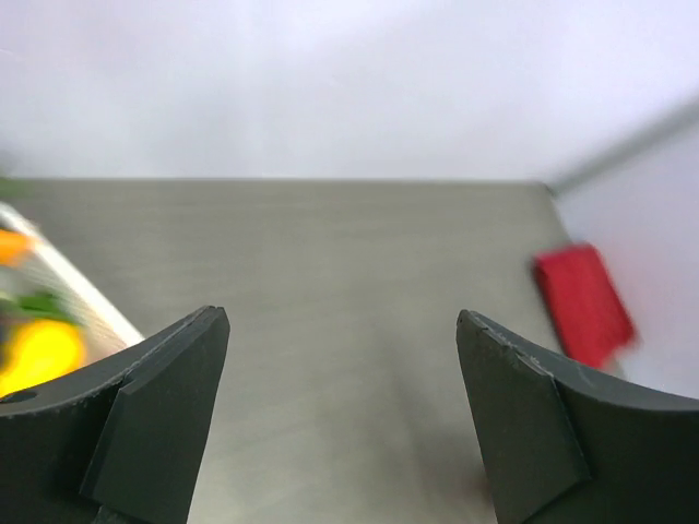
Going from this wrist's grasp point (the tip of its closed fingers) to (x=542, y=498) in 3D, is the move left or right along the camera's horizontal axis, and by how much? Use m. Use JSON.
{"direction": "right", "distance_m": 0.042}

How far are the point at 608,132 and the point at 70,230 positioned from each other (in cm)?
83.5

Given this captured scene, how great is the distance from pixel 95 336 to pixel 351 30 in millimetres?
345

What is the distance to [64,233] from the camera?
1.405 feet

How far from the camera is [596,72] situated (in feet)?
1.776

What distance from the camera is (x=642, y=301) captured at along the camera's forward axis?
0.850m

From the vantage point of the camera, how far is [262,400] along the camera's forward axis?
0.471 meters

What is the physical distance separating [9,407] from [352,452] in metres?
0.484

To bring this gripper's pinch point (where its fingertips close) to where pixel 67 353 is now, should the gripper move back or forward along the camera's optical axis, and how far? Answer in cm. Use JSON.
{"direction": "forward", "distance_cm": 19.7}

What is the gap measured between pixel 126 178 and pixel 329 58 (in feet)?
0.870

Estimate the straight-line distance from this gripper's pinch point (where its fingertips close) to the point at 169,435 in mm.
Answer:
66

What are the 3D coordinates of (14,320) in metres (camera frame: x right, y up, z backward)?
(-0.268, -0.045, -0.338)

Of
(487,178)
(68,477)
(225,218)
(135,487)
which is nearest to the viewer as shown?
(68,477)

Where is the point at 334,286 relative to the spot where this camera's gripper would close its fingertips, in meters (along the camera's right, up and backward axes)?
(-0.017, -0.011, -0.419)

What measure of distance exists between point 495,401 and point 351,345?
0.445m

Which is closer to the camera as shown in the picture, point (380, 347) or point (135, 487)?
point (135, 487)

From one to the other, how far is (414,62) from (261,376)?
368 mm

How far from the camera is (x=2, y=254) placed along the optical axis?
30.4 centimetres

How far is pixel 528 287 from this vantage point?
0.772 meters

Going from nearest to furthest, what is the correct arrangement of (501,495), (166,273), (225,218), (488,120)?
(501,495) < (166,273) < (225,218) < (488,120)

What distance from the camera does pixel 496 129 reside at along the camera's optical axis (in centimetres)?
61.8

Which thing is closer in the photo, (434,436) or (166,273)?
(166,273)

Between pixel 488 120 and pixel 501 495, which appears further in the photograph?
pixel 488 120

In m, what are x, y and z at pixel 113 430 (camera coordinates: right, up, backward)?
(-0.043, -0.030, -0.076)

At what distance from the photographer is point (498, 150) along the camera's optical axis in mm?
696

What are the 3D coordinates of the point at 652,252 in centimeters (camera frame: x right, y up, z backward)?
(58.8, 2.3, -82.6)

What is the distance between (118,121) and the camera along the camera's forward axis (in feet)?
1.277
